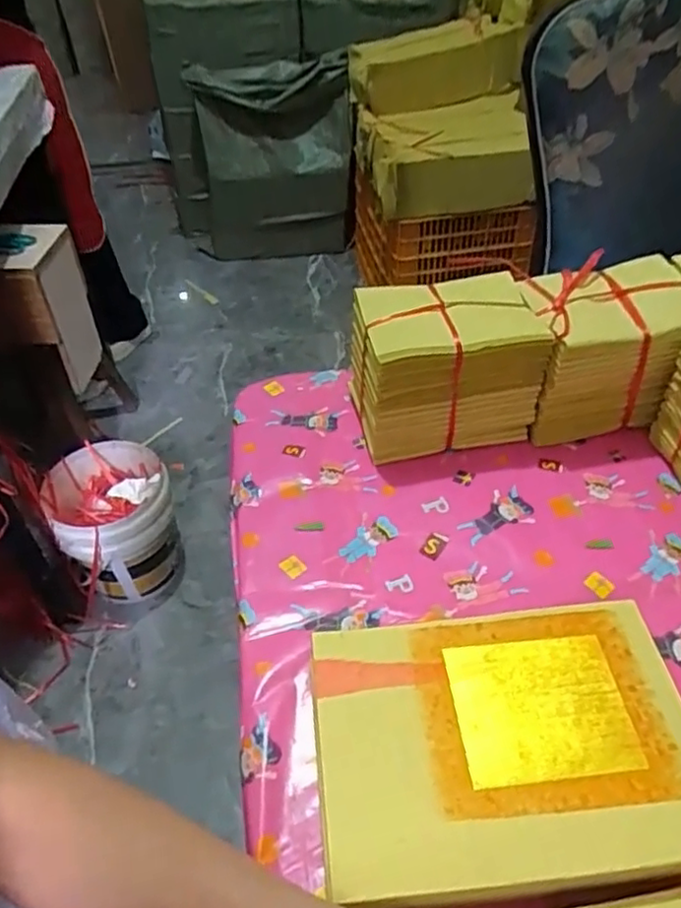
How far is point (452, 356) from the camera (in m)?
0.598
